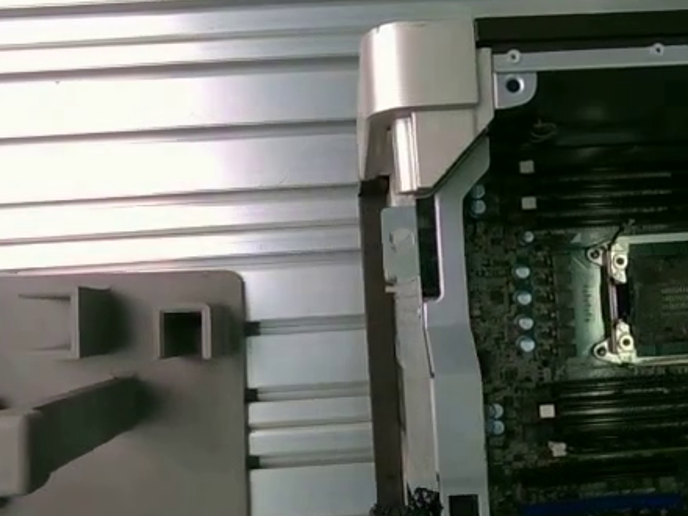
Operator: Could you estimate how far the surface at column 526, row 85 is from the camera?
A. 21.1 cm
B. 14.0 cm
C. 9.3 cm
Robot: A.
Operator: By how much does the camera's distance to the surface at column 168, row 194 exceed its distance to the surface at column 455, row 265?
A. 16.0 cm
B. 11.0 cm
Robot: A.
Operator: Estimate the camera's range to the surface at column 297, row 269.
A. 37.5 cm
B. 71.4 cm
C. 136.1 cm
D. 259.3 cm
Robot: A.
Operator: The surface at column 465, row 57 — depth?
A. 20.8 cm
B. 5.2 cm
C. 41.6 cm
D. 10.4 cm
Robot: A.
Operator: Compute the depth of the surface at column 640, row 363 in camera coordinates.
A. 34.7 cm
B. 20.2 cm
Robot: A.
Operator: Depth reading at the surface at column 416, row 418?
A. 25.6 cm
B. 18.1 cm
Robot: A.
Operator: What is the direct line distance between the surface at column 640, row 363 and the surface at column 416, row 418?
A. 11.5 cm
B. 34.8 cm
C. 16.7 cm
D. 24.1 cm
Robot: C.
